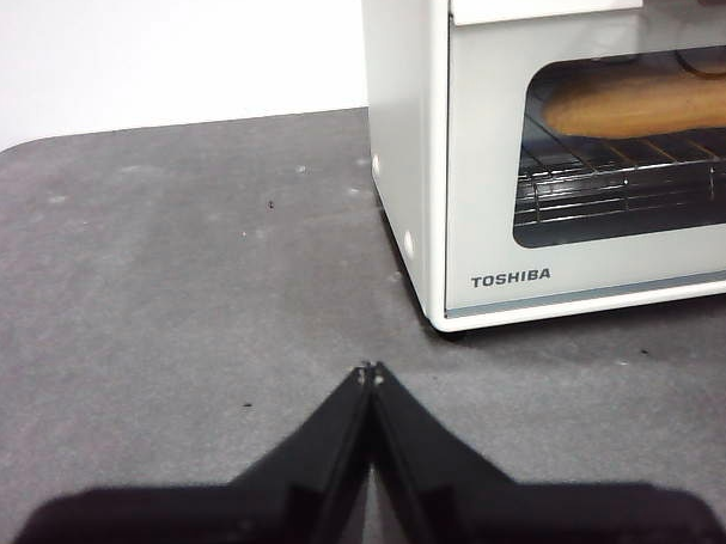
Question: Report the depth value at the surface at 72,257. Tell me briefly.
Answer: Roughly 41.7 cm from the viewpoint.

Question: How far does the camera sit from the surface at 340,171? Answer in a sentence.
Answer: That's 52.6 cm.

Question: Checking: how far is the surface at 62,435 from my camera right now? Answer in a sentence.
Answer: It's roughly 26.8 cm from the lens.

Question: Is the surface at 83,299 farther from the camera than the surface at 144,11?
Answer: No.

